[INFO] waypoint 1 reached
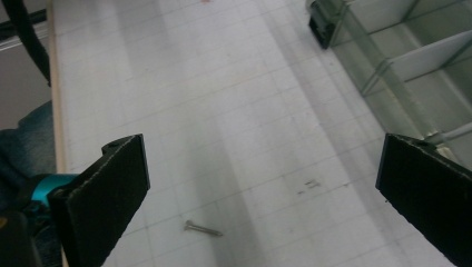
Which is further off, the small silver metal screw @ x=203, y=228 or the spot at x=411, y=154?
small silver metal screw @ x=203, y=228
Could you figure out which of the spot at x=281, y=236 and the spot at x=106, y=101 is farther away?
spot at x=106, y=101
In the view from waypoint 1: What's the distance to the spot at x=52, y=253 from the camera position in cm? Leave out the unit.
21.8
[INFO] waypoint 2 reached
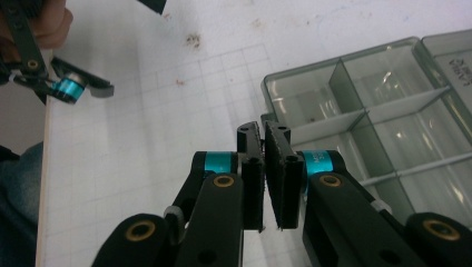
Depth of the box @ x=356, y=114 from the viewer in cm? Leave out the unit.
17.5
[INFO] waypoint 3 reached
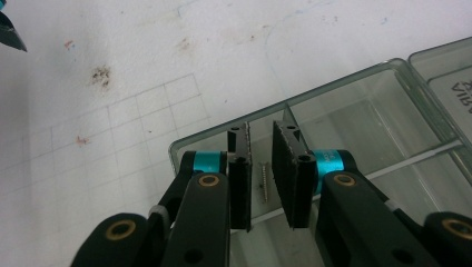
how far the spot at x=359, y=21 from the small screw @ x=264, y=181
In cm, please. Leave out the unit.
13.8
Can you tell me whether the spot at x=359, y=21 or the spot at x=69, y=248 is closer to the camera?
spot at x=69, y=248
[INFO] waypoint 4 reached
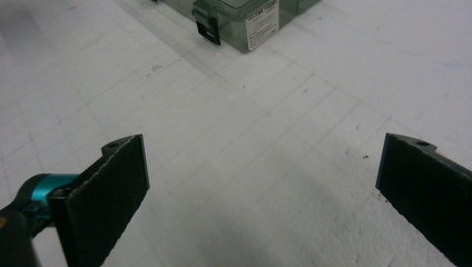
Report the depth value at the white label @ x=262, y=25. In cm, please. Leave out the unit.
18.7
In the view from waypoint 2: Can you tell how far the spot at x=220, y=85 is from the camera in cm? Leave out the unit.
24.4
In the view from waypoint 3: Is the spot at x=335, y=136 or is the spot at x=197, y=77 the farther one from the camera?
spot at x=197, y=77
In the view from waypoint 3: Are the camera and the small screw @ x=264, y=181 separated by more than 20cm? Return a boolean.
False
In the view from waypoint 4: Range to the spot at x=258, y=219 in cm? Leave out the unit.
13.0
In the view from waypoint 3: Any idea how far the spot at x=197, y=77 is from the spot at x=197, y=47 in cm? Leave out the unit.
2.8
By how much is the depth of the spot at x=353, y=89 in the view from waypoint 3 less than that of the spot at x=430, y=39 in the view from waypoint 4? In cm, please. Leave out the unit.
3.2
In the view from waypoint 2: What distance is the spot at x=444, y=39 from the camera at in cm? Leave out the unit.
20.2
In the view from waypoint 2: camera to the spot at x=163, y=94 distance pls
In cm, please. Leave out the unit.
24.8
